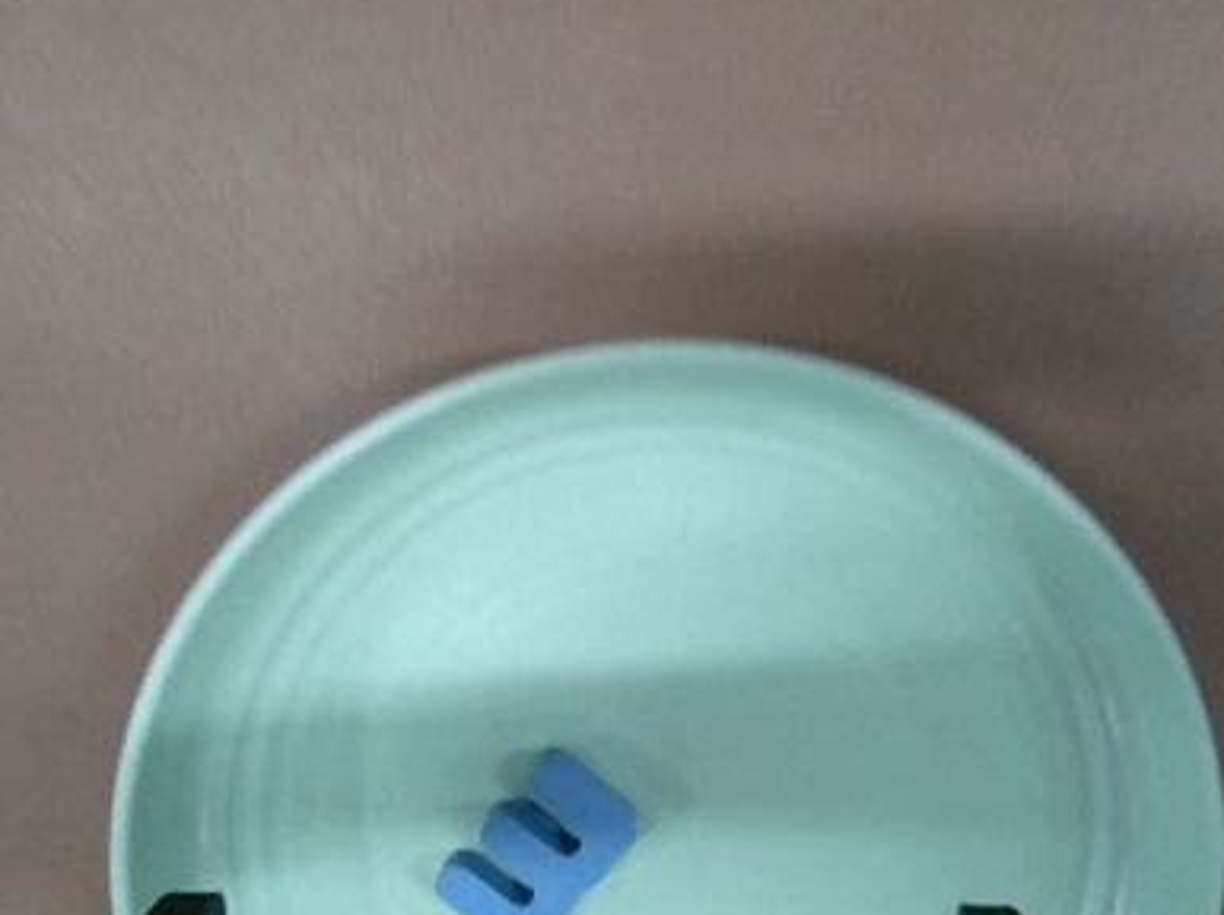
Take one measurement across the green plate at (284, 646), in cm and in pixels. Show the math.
Actual size ≈ 19.6 cm
Opposite edges: (116, 794), (1219, 794)
Size in pixels = 1219 − 116 = 1103 px
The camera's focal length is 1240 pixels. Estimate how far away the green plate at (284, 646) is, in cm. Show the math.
Distance from the camera = focal length × actual size / size in pixels = 1240 × 19.6 / 1103 = 22.0 cm
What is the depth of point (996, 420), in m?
0.233
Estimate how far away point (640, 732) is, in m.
0.238
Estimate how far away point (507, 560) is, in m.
0.229
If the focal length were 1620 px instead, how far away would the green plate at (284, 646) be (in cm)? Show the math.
Distance from the camera = focal length × actual size / size in pixels = 1620 × 19.6 / 1103 = 28.8 cm
